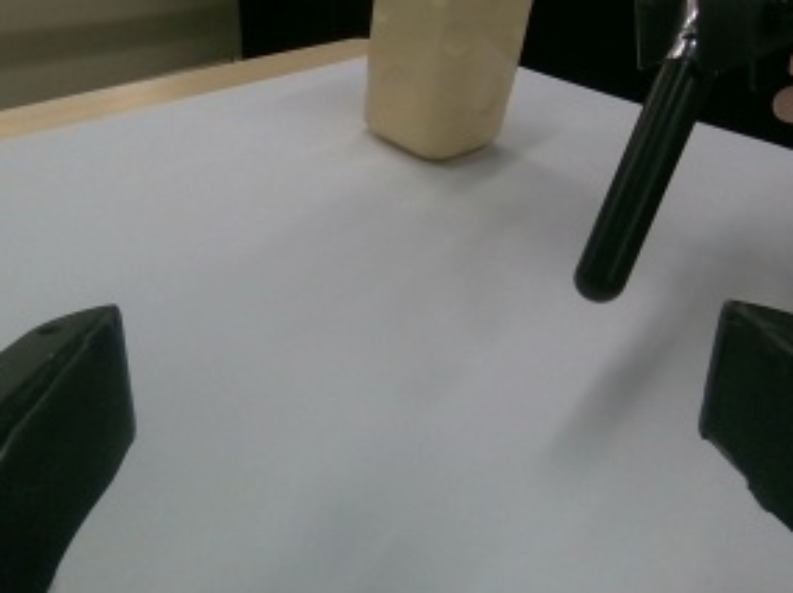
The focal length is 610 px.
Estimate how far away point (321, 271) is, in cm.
29.7
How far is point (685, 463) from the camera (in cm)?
22.3
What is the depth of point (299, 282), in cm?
28.8
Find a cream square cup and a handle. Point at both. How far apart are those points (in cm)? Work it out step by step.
Cream square cup: pixel (452, 9), depth ≈ 34.7 cm
Handle: pixel (683, 84), depth ≈ 18.9 cm
Difference across the image ≈ 10.8 cm
Depth difference = 34.7 − 18.9 = 15.8 cm
Distance = √(difference across the image² + depth difference²) = √(10.8² + 15.8²) = 19.1 cm
